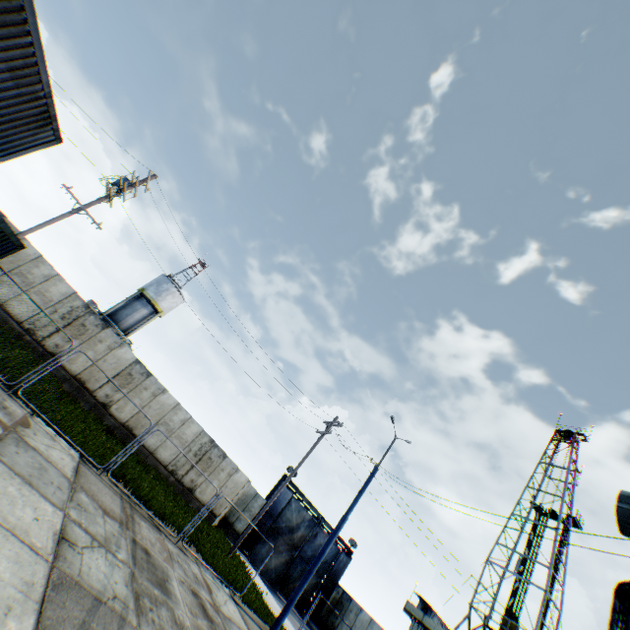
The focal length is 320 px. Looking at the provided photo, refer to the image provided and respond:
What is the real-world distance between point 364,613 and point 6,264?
35195 mm

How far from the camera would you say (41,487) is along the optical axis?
6715 millimetres

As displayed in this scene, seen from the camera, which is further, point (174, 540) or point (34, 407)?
point (174, 540)

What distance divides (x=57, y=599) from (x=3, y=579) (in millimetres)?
919

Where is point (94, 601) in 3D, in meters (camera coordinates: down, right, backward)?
(4.73, -3.64, -5.19)

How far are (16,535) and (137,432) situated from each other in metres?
15.1

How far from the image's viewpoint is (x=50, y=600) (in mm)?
4434

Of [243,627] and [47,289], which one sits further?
[47,289]

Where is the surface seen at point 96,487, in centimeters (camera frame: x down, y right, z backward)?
(516, -652, -941)

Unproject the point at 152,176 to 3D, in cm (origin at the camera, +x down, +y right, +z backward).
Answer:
(-709, -836, -1616)

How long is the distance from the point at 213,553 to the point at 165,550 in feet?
19.4

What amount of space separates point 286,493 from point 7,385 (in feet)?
72.8

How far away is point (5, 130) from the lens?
29.2ft

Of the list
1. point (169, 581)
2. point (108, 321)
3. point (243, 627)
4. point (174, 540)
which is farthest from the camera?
point (108, 321)

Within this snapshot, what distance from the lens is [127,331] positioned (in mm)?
34469

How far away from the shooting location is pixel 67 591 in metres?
4.87

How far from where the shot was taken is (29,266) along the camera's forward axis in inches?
651

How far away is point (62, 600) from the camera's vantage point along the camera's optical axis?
15.2ft

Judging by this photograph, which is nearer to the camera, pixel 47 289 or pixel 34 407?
pixel 34 407

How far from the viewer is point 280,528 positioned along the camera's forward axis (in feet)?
85.5

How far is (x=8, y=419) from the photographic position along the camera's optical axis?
26.3ft

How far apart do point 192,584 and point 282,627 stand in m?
8.10

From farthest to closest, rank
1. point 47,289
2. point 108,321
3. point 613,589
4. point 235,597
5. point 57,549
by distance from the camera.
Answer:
1. point 108,321
2. point 47,289
3. point 235,597
4. point 613,589
5. point 57,549
